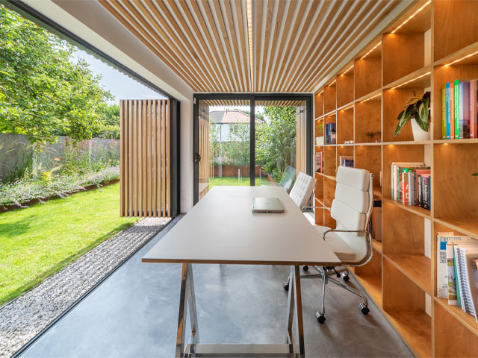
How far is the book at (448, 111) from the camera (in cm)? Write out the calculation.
Opposite edges: (447, 83), (447, 139)
Real span ≈ 34.5 cm
Span in the image = 139 - 83 = 56 px
Focal length ≈ 250 px
Depth = focal length * real span / span in the image = 250 * 34.5 / 56 = 154.0 cm
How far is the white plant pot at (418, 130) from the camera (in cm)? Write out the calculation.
Opposite edges: (414, 118), (414, 141)
Real span ≈ 16.7 cm
Span in the image = 141 - 118 = 23 px
Depth = focal length * real span / span in the image = 250 * 16.7 / 23 = 181.5 cm
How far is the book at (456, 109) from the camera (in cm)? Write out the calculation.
Opposite edges: (456, 79), (456, 139)
Real span ≈ 34.6 cm
Span in the image = 139 - 79 = 60 px
Depth = focal length * real span / span in the image = 250 * 34.6 / 60 = 144.2 cm
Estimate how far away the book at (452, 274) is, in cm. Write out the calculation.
Opposite edges: (450, 243), (452, 305)
Real span ≈ 36.5 cm
Span in the image = sqrt((452 - 450)^2 + (305 - 243)^2) = 62 px
Depth = focal length * real span / span in the image = 250 * 36.5 / 62 = 147.2 cm
